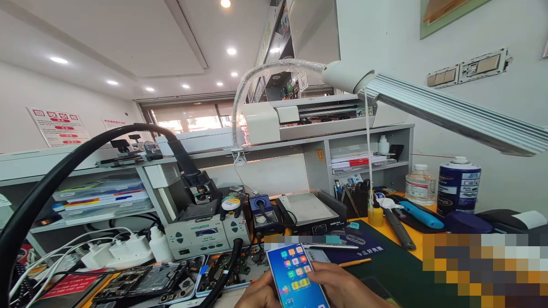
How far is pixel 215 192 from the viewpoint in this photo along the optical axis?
41.9cm

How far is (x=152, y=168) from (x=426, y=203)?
874mm

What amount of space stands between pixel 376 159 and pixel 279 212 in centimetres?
40.4

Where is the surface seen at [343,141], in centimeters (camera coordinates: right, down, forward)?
(24.7, -5.9, 53.2)

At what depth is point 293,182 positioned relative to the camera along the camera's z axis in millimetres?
664

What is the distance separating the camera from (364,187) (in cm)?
44.4

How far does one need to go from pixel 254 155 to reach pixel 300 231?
14.98 inches

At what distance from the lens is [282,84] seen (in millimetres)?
1882

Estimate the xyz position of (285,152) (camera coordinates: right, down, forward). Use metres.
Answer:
(0.047, -0.009, 0.629)

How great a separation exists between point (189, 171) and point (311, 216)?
38.2 centimetres

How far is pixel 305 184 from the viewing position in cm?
67.2

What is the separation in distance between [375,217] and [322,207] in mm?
138

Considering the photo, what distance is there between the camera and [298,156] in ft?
2.096

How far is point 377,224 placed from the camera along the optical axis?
0.420 metres

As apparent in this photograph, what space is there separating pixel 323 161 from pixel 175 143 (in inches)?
16.95

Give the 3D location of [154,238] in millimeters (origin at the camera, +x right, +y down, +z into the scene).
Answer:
(-299, 280, 350)

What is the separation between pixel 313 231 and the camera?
40.3cm

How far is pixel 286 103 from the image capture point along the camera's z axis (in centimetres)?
42.7
